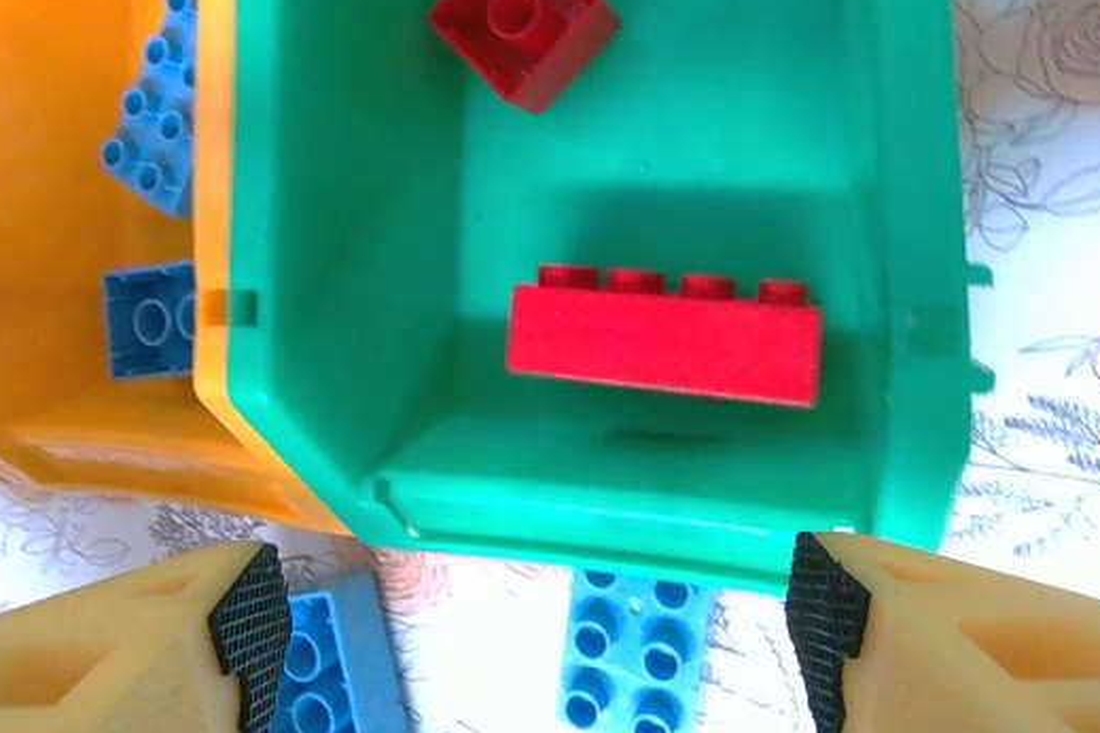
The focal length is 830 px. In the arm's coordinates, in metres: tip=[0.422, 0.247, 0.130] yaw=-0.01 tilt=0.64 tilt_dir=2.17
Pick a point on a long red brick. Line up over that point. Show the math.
Long red brick: at (664, 340)
Where the gripper would land: (693, 459)
Error right in the image ~ -0.004 m
Error up in the image ~ 0.025 m
Image right, in the arm's axes = (cos(yaw), sin(yaw)) = (cos(-0.01), sin(-0.01)) = (1.000, -0.010)
Image up, in the arm's axes = (-sin(yaw), cos(yaw)) = (0.010, 1.000)
Move = error right * image right + error up * image up = -0.004 * (1.000, -0.010) + 0.025 * (0.010, 1.000) = (-0.004, 0.025) m
New position = tip + move = (0.422, 0.247) + (-0.004, 0.025) = (0.418, 0.272) m
Distance to move = sqrt((-0.004)**2 + 0.025**2) = 0.025 m
Lined up before moving (within 0.02 m)? 0.025 >= 0.02, so no
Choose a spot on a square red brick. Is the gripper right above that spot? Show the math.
Square red brick: at (524, 11)
Where the gripper would land: (693, 459)
Error right in the image ~ -0.038 m
Error up in the image ~ 0.102 m
Image right, in the arm's axes = (cos(yaw), sin(yaw)) = (cos(-0.01), sin(-0.01)) = (1.000, -0.010)
Image up, in the arm's axes = (-sin(yaw), cos(yaw)) = (0.010, 1.000)
Move = error right * image right + error up * image up = -0.038 * (1.000, -0.010) + 0.102 * (0.010, 1.000) = (-0.037, 0.102) m
New position = tip + move = (0.422, 0.247) + (-0.037, 0.102) = (0.385, 0.349) m
Distance to move = sqrt((-0.037)**2 + 0.102**2) = 0.109 m
Lined up (within 0.02 m)? 0.109 >= 0.02, so no
